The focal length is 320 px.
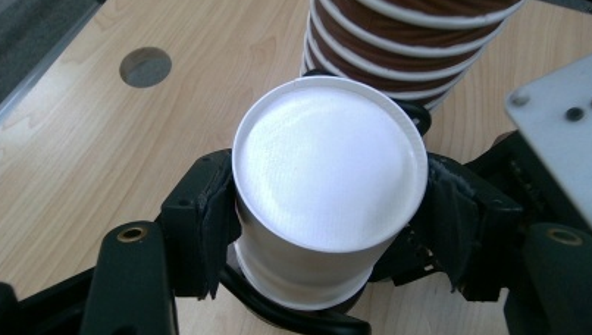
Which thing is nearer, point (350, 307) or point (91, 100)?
point (350, 307)

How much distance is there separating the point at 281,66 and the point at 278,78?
14mm

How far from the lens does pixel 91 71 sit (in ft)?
0.993

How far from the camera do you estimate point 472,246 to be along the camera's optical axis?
7.3 centimetres

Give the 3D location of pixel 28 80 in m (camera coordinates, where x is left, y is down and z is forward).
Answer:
(0.867, -0.283, 1.012)

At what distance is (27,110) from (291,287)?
313mm

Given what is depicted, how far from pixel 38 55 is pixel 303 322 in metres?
1.408

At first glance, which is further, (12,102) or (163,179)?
(12,102)

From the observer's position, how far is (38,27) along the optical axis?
3.742 ft

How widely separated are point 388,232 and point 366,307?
0.577 ft

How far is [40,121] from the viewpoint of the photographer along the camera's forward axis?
279mm

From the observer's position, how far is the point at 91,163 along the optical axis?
266 mm

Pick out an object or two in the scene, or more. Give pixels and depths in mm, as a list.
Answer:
- top white cup (329, 162): 90 mm

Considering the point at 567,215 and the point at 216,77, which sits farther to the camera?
the point at 216,77

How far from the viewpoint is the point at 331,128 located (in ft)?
0.312

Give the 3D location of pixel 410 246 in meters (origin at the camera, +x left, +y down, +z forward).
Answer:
(-0.062, 0.042, 0.173)

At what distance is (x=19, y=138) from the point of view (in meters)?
0.272

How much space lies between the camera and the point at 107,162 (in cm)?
26.7
